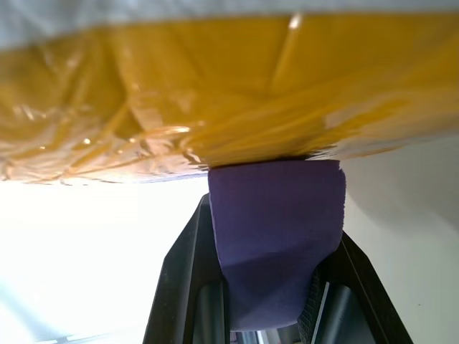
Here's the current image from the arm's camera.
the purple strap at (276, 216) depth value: 6.1 cm
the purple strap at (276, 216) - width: 2.8 cm
